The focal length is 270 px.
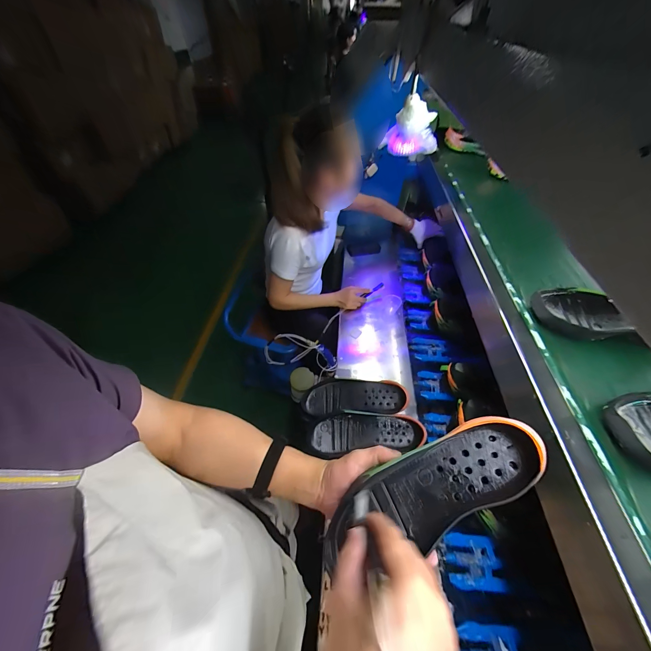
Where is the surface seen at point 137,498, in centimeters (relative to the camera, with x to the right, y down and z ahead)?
(-14.6, 13.4, 21.3)

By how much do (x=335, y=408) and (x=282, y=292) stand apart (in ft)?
1.460

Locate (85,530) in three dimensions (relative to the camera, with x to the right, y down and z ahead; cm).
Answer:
(-14.6, 12.5, 16.7)

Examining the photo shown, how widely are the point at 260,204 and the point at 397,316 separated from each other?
4.716 feet

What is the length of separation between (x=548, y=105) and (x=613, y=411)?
1086 millimetres

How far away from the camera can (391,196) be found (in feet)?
4.371

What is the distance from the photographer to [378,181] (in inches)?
49.56

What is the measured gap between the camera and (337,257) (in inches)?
63.78

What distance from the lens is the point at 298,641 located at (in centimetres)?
29.8

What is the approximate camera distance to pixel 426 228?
1.238 m

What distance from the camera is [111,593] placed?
15.0cm

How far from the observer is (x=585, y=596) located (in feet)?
1.842

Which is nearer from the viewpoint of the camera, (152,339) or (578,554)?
(578,554)

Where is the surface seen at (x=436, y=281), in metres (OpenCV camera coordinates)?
(0.450, -0.179, 1.111)

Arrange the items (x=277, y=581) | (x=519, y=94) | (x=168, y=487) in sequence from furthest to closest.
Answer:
(x=519, y=94) → (x=277, y=581) → (x=168, y=487)

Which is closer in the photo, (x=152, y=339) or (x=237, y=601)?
(x=237, y=601)

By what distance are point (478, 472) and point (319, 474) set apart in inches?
8.00

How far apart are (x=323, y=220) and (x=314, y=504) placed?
755 millimetres

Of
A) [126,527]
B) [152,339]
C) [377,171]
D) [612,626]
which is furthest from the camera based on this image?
[152,339]

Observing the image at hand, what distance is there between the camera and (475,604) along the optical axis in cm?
61.8

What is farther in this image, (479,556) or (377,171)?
(377,171)

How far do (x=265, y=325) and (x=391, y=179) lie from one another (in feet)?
2.899

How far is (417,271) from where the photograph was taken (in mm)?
1248
